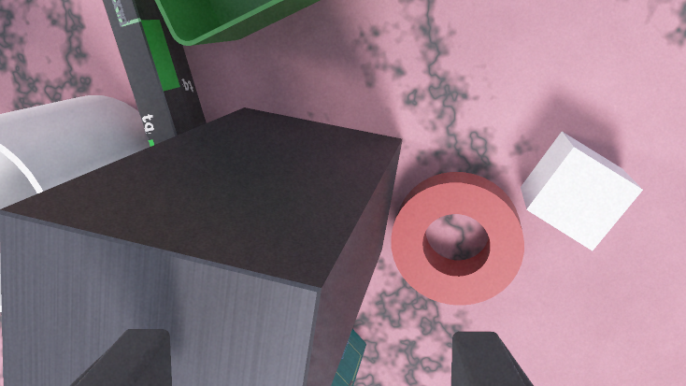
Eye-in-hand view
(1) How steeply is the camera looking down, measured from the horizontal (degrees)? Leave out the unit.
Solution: 68
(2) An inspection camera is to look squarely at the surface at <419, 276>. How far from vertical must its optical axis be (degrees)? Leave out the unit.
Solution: 0
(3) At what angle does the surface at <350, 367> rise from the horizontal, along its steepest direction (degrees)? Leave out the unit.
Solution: 90
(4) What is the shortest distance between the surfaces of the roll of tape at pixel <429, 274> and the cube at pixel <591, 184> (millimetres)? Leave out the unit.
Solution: 7
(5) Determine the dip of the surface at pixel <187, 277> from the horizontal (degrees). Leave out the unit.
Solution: 0
